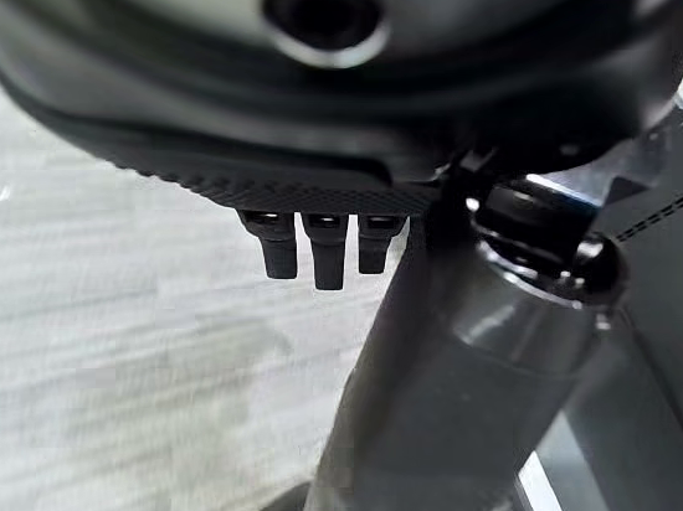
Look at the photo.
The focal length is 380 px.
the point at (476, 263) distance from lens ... 7.9 centimeters.
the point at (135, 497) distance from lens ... 53.3 centimeters.
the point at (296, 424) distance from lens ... 61.4 centimeters.
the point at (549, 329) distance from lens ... 7.5 centimeters.
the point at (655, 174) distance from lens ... 7.3 centimeters.
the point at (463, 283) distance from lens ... 8.1 centimeters.
